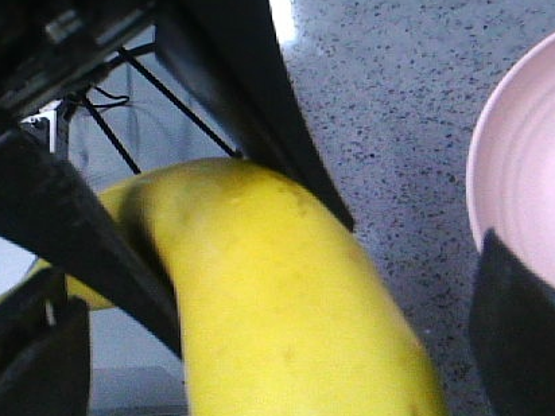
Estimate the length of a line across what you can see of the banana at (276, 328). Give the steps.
True size ≈ 3.6 cm
Opposite edges: (184, 364), (384, 287)
Size in the image = √((384 - 184)² + (364 - 287)²) = 214 px
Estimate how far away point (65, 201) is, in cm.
14.1
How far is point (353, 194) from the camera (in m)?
0.334
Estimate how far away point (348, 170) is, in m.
0.342
